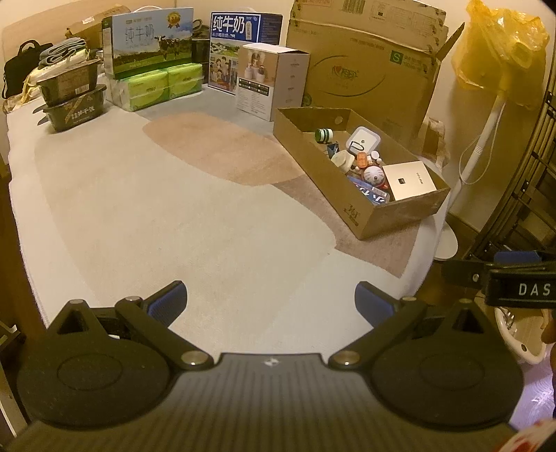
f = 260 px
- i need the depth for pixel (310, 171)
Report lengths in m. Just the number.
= 0.45
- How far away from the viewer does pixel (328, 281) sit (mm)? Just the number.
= 307
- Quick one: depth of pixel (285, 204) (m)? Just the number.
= 0.40
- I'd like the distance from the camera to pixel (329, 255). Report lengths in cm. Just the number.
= 34
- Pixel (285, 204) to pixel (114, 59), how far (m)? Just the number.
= 0.63
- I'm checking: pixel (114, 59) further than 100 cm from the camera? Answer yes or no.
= No.
